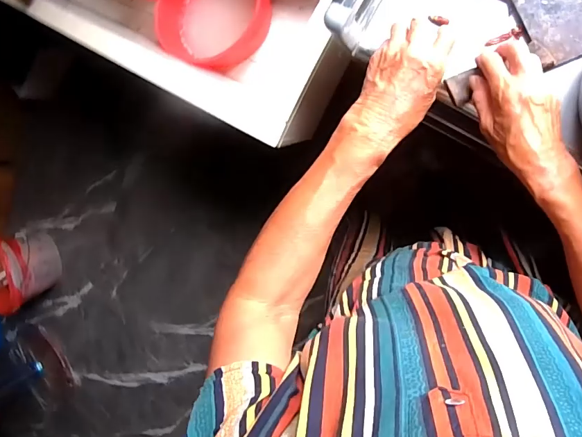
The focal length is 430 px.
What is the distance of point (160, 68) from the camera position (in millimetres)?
630

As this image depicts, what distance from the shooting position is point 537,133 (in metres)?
0.31

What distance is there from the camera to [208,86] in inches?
25.27

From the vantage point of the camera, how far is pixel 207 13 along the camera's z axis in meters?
0.71

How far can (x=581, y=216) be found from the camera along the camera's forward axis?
0.31 m

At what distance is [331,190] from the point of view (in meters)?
0.36

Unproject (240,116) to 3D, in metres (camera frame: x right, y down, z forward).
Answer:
(-0.072, -0.138, 0.578)

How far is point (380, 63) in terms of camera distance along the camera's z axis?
1.168 feet

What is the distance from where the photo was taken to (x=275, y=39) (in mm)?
707

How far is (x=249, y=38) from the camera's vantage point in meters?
0.65
